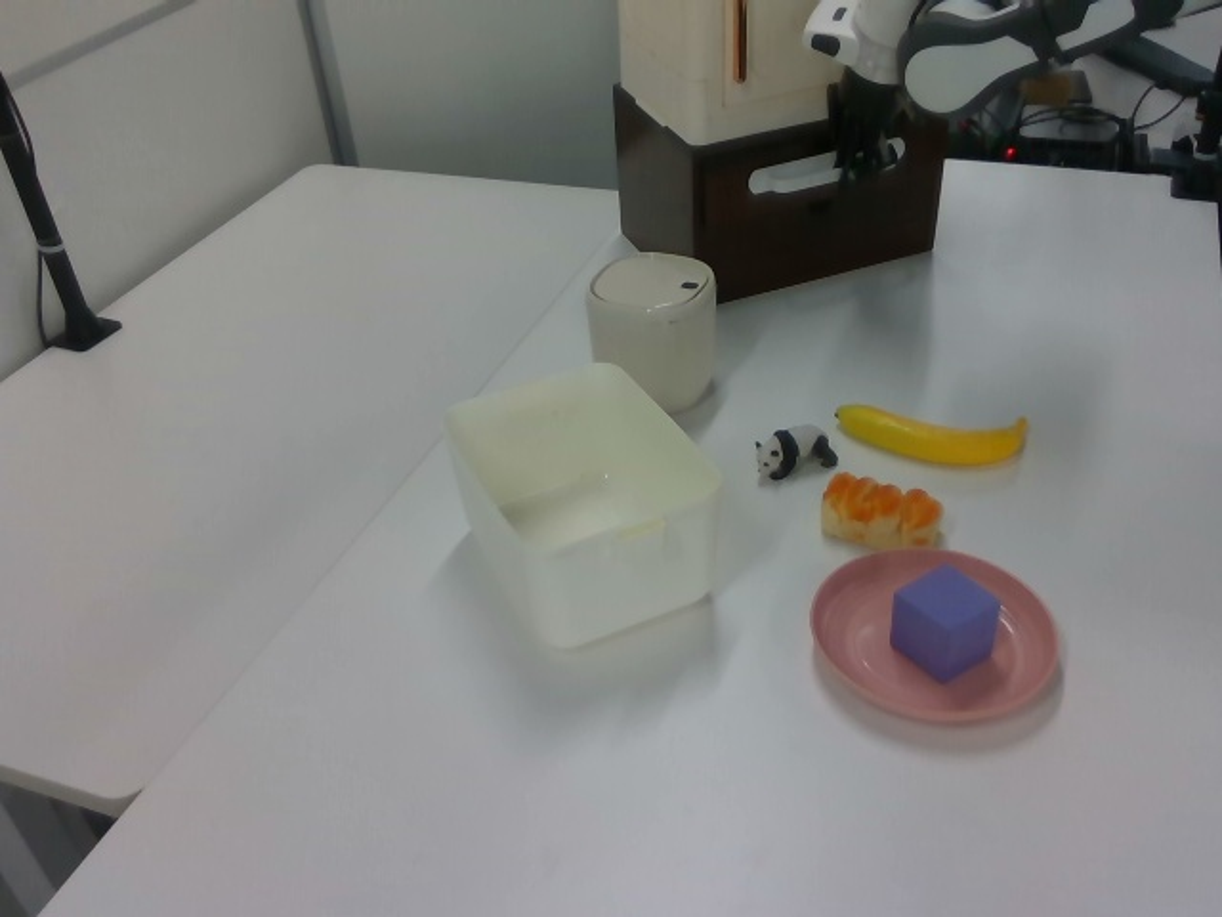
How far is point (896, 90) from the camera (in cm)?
124.5
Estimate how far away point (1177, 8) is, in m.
0.95
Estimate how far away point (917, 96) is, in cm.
109.7
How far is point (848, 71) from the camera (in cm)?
125.1
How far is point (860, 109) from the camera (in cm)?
126.5
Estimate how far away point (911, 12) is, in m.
1.14
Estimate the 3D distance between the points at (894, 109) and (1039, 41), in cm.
26.5
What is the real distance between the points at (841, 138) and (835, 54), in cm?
14.6
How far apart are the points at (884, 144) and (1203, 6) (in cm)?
38.1
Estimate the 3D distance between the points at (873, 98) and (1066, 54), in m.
0.27
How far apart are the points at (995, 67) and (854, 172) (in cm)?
32.7
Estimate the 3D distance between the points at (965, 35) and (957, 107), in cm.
6.8
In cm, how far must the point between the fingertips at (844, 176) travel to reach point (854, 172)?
3.8
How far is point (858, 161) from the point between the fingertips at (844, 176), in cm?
5.5
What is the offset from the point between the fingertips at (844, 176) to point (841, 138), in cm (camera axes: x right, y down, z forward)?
-1.3, -3.5, -4.2
